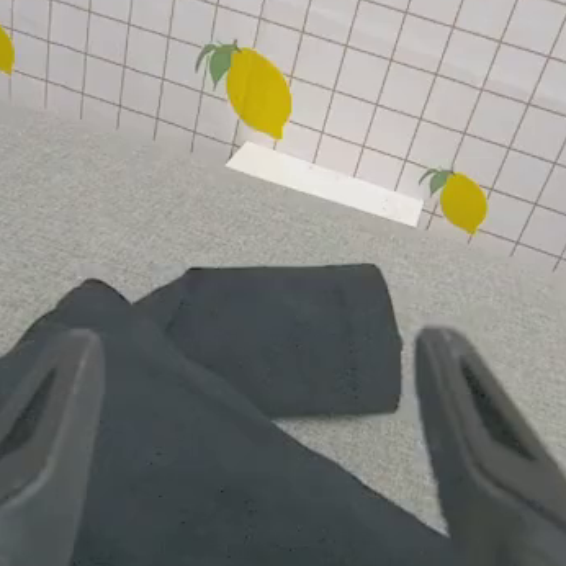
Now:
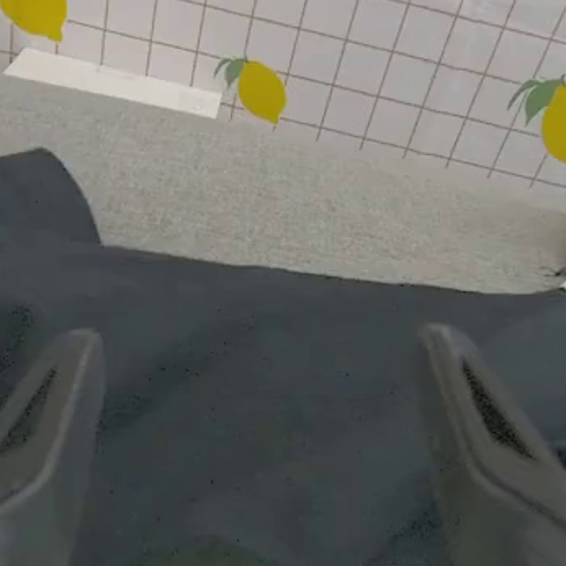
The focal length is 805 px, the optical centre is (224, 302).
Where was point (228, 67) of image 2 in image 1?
[433, 177]
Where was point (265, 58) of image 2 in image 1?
[472, 172]
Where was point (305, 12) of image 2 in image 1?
[517, 133]
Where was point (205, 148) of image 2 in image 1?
[467, 273]
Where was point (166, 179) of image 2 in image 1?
[438, 300]
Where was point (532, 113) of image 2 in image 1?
out of view
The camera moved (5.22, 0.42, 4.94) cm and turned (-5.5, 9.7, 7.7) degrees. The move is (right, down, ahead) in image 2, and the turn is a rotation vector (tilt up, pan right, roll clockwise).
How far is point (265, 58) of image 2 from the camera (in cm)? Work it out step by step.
In image 1: (472, 172)
Lens distortion: small
Corrected for the turn = (472, 172) rotated by (5.5, -9.7, -7.7) degrees = (309, 74)
Disparity in x = 309 - 265 = 44 px
Pixels from centre = 309 - 224 = 85 px
Depth = (focal length · move right - pixels from centre · move ahead) / disparity = (805 · 5.22 - 85 · 4.94) / 44 = (4202.1 - 419.9) / 44 = 3782.2 / 44 = 86.0 cm
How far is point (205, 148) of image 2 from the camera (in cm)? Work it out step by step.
In image 1: (467, 273)
Lens distortion: small
Corrected for the turn = (467, 273) rotated by (5.5, -9.7, -7.7) degrees = (315, 175)
Disparity in x = 315 - 205 = 110 px
Pixels from centre = 315 - 224 = 91 px
Depth = (focal length · move right - pixels from centre · move ahead) / disparity = (805 · 5.22 - 91 · 4.94) / 110 = (4202.1 - 449.54) / 110 = 3752.56 / 110 = 34.1 cm
